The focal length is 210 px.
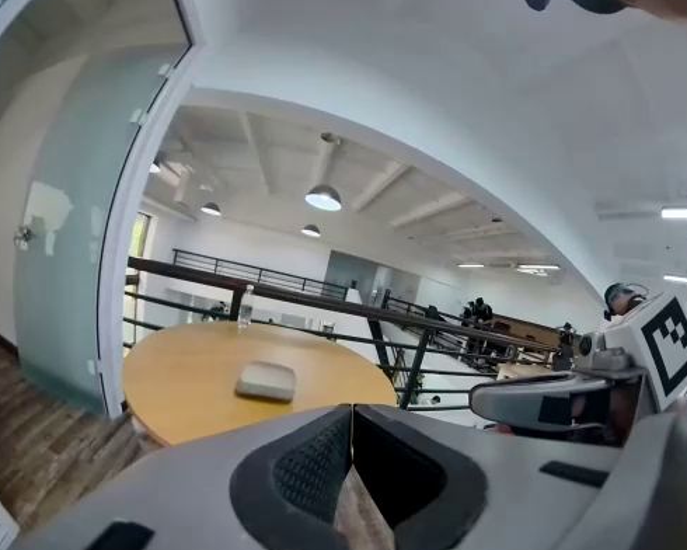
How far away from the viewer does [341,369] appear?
927mm

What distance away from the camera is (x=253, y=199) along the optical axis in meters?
8.139

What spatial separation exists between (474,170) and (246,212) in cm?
834.8

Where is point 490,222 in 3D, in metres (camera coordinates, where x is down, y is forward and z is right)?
(-1.741, 5.753, 4.528)

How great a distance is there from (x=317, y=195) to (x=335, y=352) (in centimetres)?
290.0

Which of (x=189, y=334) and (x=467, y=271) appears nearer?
(x=189, y=334)

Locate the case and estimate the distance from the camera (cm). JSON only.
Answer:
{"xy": [267, 382], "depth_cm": 56.1}

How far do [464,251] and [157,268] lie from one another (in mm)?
9393

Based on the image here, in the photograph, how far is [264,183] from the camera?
695.5 cm

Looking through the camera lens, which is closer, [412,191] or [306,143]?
[306,143]

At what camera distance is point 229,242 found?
8.231 metres

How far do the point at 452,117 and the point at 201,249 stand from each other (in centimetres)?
939.8

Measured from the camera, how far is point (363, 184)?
6.567m

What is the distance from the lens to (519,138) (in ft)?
6.614

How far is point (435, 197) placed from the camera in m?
5.886

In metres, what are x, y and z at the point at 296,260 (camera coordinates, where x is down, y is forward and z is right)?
(-0.632, 8.788, -1.962)

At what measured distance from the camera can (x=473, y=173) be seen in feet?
5.963

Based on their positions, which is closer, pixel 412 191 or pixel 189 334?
pixel 189 334
